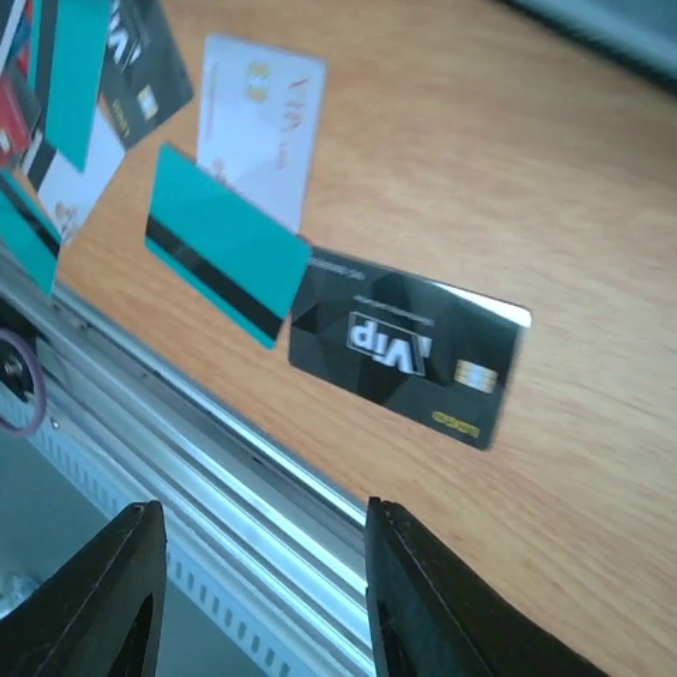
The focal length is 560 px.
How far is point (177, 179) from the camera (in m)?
0.236
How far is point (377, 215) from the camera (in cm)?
18.1
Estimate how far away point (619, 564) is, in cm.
17.0
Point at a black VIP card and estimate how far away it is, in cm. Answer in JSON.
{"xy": [421, 346], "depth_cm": 18.8}
